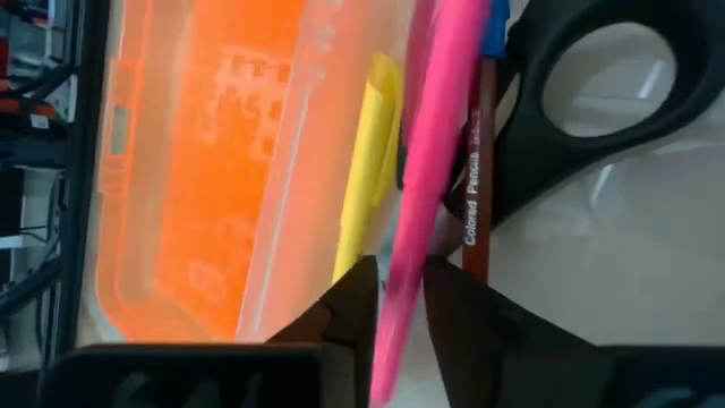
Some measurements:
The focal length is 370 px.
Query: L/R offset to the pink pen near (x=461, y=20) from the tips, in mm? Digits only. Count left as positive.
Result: -12
